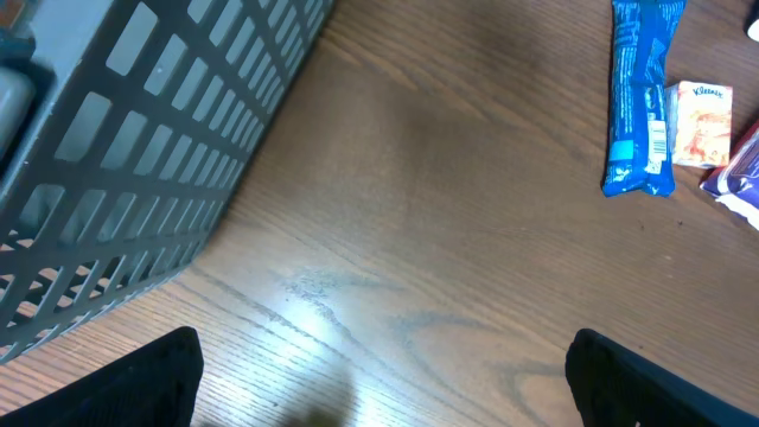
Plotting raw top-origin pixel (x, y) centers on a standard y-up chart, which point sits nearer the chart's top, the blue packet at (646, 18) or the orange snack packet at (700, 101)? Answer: the orange snack packet
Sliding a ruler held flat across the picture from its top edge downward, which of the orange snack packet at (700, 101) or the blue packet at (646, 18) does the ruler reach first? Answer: the blue packet
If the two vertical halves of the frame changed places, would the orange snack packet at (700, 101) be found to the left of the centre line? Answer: yes
